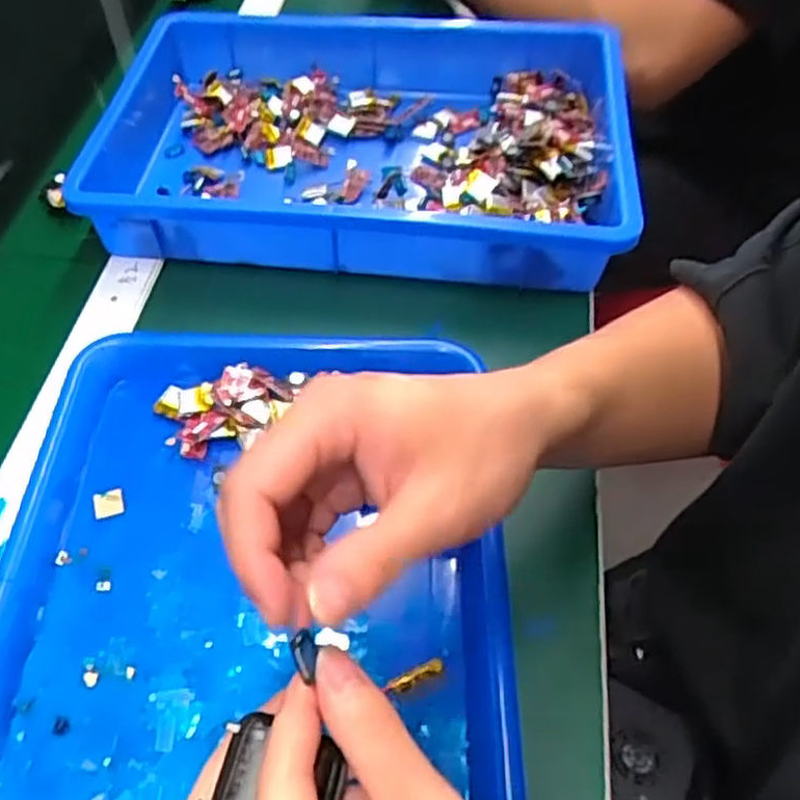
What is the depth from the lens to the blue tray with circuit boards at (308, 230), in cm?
58.4
